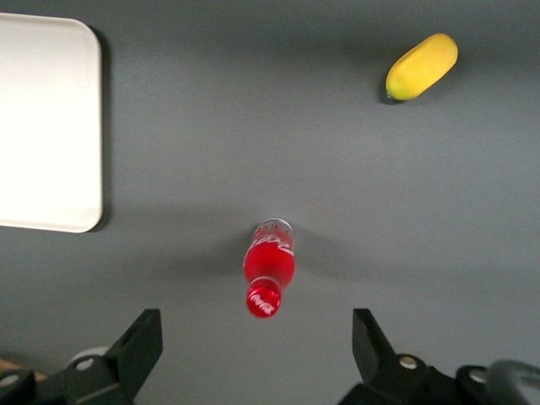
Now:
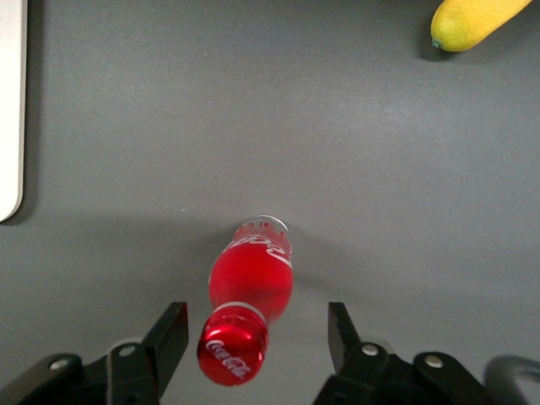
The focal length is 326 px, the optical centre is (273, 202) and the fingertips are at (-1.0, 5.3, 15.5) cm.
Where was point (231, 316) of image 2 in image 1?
[262, 283]
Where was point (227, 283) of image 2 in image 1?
[256, 267]
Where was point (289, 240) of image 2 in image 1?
[292, 235]
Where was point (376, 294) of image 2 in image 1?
[356, 271]
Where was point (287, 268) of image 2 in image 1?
[291, 257]
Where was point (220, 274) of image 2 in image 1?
[251, 262]
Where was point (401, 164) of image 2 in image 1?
[370, 178]
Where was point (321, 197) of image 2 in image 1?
[313, 203]
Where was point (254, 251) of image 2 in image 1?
[270, 248]
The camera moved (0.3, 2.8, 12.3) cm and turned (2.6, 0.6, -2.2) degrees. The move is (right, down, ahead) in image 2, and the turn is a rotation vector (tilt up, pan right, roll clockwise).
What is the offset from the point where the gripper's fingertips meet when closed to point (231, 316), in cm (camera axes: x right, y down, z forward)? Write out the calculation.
Match in image 1: (262, 283)
Lens distortion: small
Corrected for the turn = (262, 283) rotated by (-2.6, -0.6, 2.2) degrees = (255, 298)
Shift in x = 255 − 231 = 24 px
Pixels from centre = 255 − 273 = -18 px
Depth = (focal length × move right − pixels from centre × move ahead) / shift = (326 × 0.3 − (-18) × 12.3) / 24 = (97.8 − (-221.4)) / 24 = 319.2 / 24 = 13.3 cm
Right of the camera = (x − centre x) × depth / focal length = (231 − 273) × 13.3 / 326 = -1.7 cm
Down from the camera = (y − centre y) × depth / focal length = (316 − 202) × 13.3 / 326 = 4.7 cm
From the fingertips = (right, down, depth) − fingertips = (-1.7, 4.7, 13.3) − (-1.0, 5.3, 15.5) = (-0.7, -0.6, -2.2) cm
Would the fingertips close on that exact spot? yes
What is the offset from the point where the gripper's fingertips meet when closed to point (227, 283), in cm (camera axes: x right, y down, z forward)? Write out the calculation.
Match in image 1: (256, 267)
Lens distortion: small
Corrected for the turn = (256, 267) rotated by (-2.6, -0.6, 2.2) degrees = (250, 282)
Shift in x = 250 − 227 = 23 px
Pixels from centre = 250 − 273 = -23 px
Depth = (focal length × move right − pixels from centre × move ahead) / shift = (326 × 0.3 − (-23) × 12.3) / 23 = (97.8 − (-282.9)) / 23 = 380.7 / 23 = 16.6 cm
Right of the camera = (x − centre x) × depth / focal length = (227 − 273) × 16.6 / 326 = -2.3 cm
Down from the camera = (y − centre y) × depth / focal length = (283 − 202) × 16.6 / 326 = 4.1 cm
From the fingertips = (right, down, depth) − fingertips = (-2.3, 4.1, 16.6) − (-1.0, 5.3, 15.5) = (-1.3, -1.2, 1.1) cm
Would the fingertips close on that exact spot? maybe
